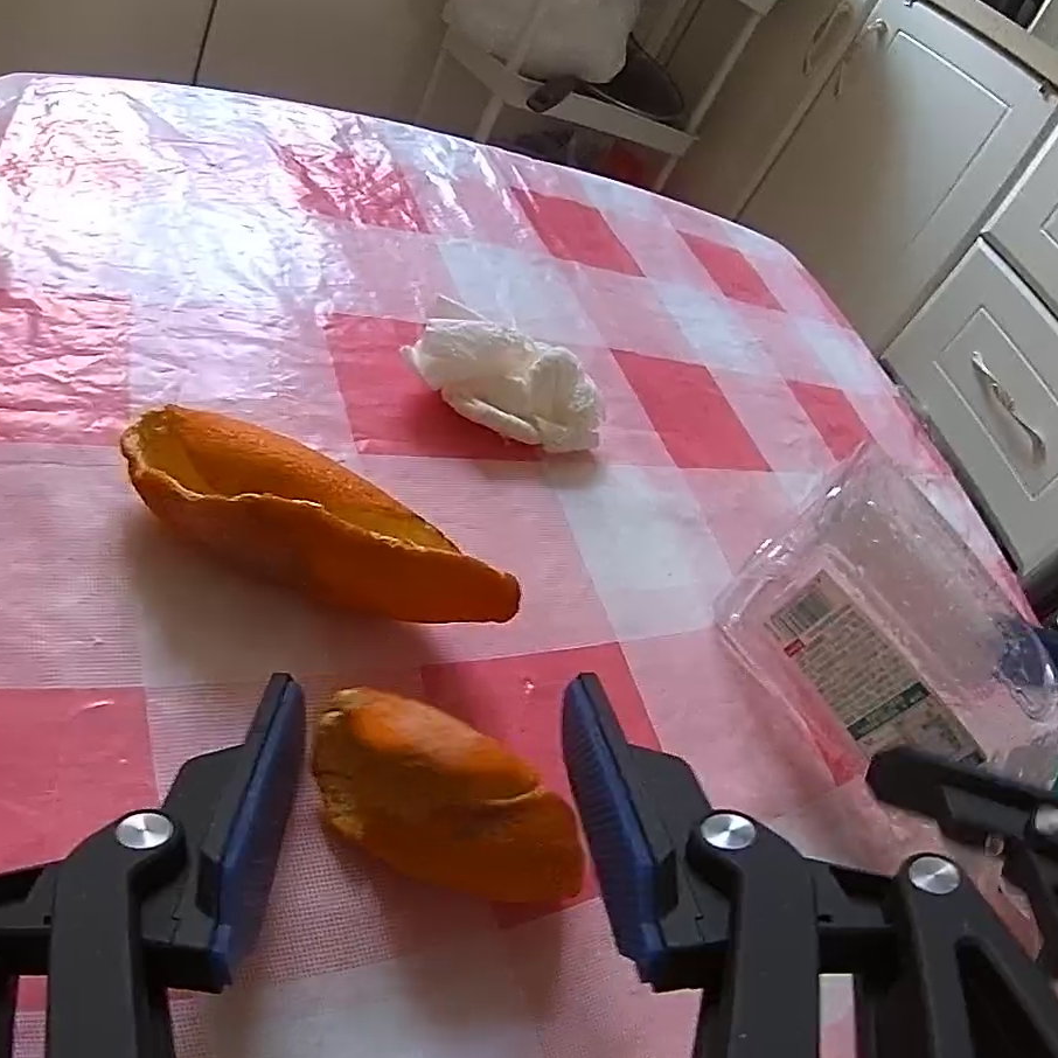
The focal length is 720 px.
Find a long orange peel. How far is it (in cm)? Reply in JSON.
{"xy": [305, 523], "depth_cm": 12.8}
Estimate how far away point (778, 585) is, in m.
0.162
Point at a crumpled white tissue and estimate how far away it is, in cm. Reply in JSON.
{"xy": [507, 384], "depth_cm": 19.2}
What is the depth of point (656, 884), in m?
0.075
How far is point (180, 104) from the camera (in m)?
0.256
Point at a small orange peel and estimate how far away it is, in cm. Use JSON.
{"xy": [444, 792], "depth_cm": 10.4}
